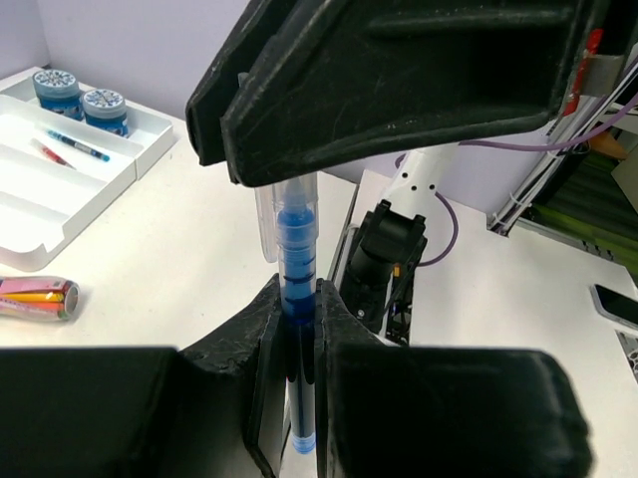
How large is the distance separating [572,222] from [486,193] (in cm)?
219.7

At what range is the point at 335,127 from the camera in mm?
76

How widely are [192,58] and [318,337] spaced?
788mm

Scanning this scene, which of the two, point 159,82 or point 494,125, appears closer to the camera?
point 494,125

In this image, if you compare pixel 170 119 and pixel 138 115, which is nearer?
pixel 138 115

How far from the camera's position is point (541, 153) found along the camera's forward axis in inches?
27.59

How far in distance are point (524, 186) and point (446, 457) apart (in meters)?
0.805

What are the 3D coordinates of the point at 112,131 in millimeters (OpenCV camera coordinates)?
(-347, -186, 652)

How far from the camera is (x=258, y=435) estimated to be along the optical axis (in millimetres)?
63

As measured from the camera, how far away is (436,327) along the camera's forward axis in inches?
22.96

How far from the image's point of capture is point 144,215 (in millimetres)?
582

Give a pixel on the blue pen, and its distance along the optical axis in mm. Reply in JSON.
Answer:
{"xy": [296, 235], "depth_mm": 94}

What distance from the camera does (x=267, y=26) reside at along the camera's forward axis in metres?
0.079

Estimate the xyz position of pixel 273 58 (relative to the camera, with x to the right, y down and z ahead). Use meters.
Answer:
(-0.008, -0.032, 0.068)

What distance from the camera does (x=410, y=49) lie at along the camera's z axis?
7.5cm

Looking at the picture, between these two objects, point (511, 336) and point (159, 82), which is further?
point (159, 82)

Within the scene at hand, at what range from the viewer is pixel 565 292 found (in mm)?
718

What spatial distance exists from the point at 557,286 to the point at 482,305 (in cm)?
19.6
